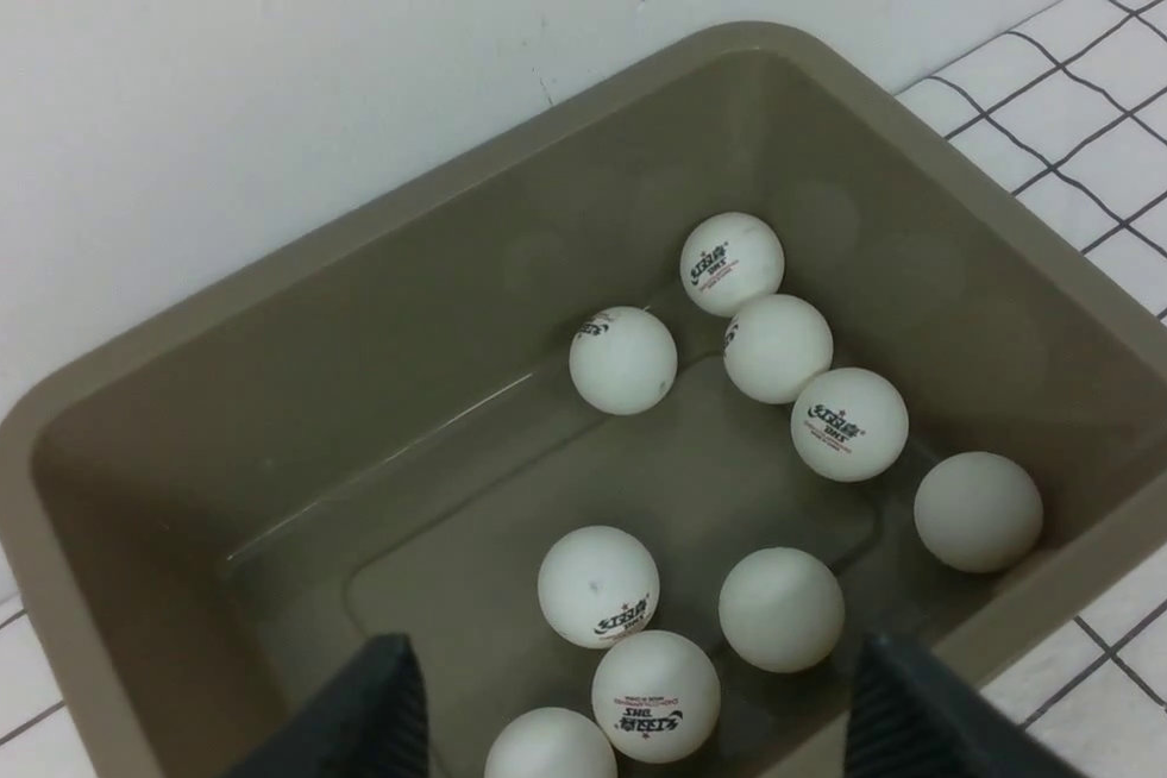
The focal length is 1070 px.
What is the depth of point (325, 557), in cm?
37.6
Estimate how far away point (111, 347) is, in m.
0.315
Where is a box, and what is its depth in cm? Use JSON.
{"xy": [292, 480], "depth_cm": 37.5}
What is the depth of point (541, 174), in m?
0.356
